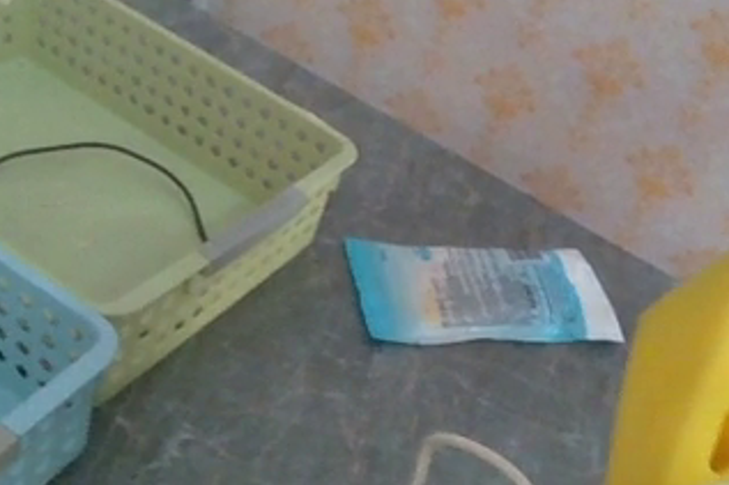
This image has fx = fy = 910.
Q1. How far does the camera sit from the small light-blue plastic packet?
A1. 0.578 m.

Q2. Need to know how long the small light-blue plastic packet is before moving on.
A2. 0.173 m.

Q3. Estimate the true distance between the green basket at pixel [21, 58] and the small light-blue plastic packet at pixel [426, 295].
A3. 0.344 m.

